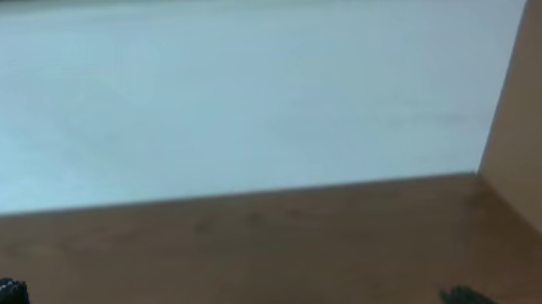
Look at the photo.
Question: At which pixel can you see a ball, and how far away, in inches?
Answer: no ball in this image

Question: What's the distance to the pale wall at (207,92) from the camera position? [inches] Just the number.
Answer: 28.6

